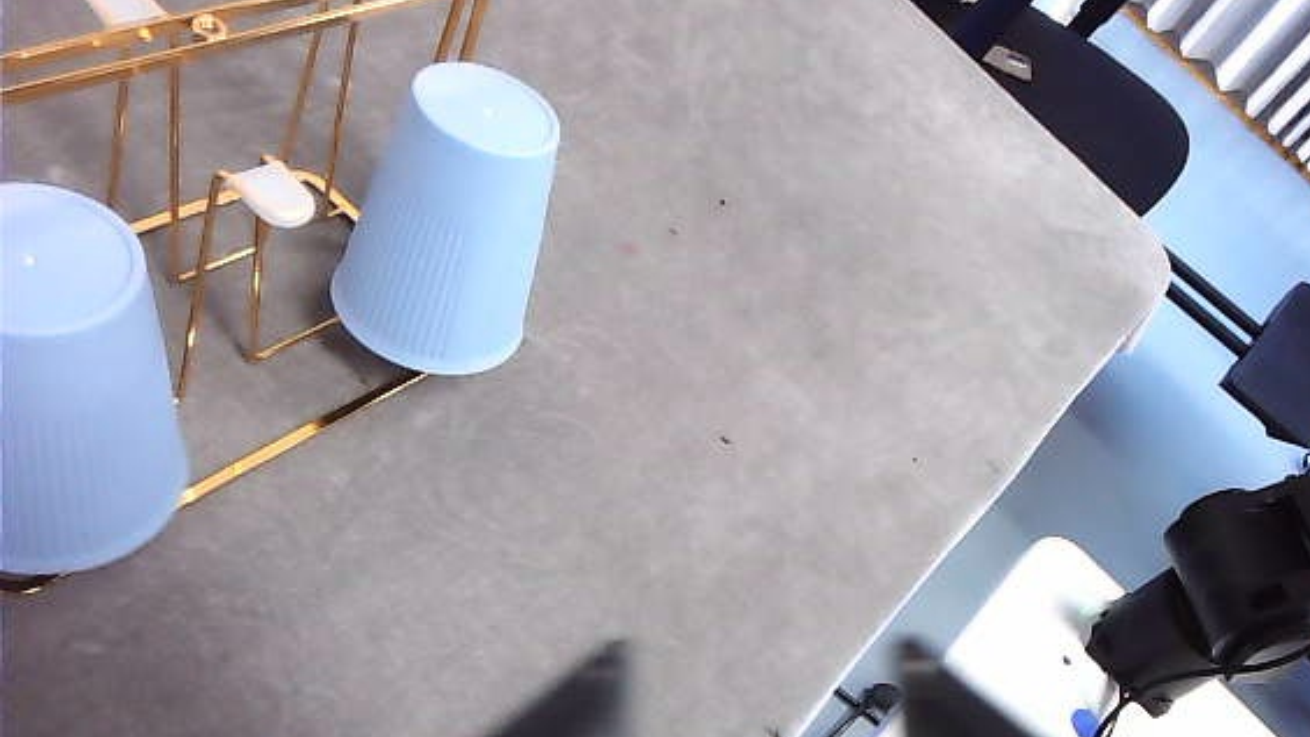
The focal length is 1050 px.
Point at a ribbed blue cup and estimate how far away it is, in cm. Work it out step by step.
Location: (430, 284)
Opposite edges: (404, 366), (517, 80)
Size in pixels = √((517 - 404)² + (366 - 80)²) = 308 px
Actual size ≈ 12.7 cm
Distance from the camera = focal length × actual size / size in pixels = 1050 × 12.7 / 308 = 43.3 cm
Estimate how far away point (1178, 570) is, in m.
0.511
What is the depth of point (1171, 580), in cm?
53.3
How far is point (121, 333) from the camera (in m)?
0.299
